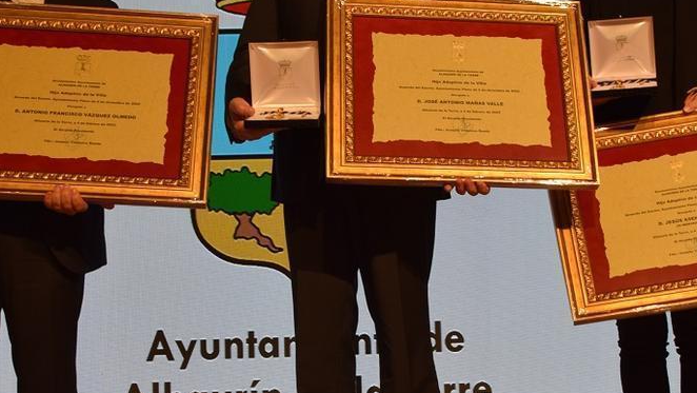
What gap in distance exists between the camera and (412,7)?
2.52 m

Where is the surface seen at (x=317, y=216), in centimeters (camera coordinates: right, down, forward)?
(-7, 4, 257)

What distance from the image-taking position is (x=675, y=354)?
465cm

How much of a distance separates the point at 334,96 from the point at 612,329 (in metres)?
2.61

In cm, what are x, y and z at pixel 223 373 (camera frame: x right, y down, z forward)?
(-47, 67, 461)

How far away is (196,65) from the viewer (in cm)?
264

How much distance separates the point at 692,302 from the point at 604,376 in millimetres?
2218

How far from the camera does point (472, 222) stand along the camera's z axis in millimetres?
4675

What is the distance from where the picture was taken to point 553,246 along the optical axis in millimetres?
4686

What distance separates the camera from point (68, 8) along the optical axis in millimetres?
2624

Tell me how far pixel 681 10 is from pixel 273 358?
235 cm

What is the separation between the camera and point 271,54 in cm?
242

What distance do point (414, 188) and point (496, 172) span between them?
0.23 m

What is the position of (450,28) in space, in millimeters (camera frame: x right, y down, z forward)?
(215, -354, 2527)

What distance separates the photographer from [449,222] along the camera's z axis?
15.4 ft

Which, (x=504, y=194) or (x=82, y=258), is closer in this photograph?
(x=82, y=258)

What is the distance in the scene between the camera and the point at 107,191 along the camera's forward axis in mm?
2527

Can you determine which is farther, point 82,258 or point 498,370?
point 498,370

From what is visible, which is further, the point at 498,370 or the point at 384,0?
the point at 498,370

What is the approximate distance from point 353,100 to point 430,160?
20 cm

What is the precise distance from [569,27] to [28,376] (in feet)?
4.56
